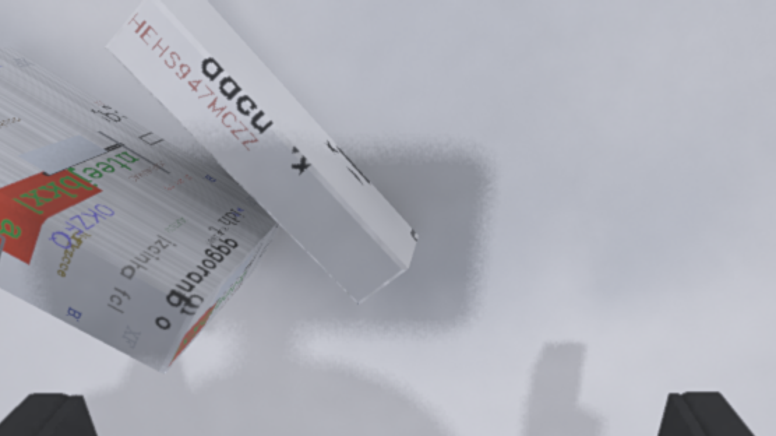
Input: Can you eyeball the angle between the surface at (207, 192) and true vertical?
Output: 0°.
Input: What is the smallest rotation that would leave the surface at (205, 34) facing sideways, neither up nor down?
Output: 0°.
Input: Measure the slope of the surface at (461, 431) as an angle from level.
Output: 0°.
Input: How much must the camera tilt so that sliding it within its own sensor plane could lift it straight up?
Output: 66°.
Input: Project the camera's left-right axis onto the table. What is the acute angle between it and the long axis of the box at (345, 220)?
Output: 48°.
